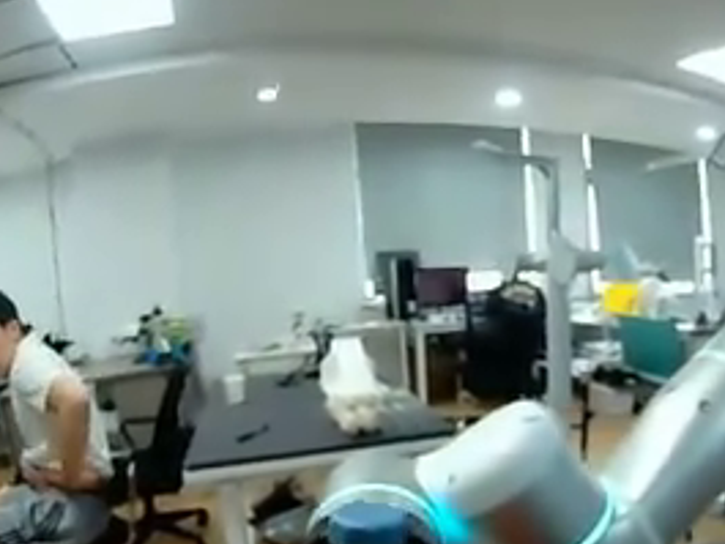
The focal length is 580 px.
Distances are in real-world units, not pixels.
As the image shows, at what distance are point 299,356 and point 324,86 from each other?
6.598 ft

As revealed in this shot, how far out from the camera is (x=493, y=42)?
11.504 feet

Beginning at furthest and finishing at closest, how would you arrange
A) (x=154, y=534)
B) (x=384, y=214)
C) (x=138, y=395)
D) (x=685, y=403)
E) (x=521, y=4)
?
(x=384, y=214) > (x=138, y=395) > (x=521, y=4) > (x=154, y=534) > (x=685, y=403)

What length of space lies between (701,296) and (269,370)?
11.181 ft

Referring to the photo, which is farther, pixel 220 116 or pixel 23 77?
pixel 220 116

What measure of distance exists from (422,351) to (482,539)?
4404 mm

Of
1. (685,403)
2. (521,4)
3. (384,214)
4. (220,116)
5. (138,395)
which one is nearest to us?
(685,403)

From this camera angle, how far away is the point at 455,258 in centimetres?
544.2

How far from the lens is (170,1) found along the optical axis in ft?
8.00

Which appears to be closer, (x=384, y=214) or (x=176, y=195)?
(x=176, y=195)

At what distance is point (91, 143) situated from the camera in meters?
4.48

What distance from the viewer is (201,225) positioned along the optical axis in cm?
474.8

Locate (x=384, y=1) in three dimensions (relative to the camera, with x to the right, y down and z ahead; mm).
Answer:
(95, -1492, 2908)

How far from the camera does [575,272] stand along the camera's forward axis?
187.7 centimetres

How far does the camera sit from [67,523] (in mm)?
1514

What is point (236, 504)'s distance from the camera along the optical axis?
143.7 cm

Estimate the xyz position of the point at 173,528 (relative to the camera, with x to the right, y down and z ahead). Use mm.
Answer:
(-876, 1115, 2341)

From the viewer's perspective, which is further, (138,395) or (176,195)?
(176,195)

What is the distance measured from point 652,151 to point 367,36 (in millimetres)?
4041

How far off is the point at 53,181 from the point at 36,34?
2345mm

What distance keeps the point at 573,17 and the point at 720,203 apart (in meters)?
4.30

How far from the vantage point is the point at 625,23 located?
3.01 m

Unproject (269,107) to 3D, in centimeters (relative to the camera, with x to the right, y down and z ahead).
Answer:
(-71.7, -132.5, 443.5)
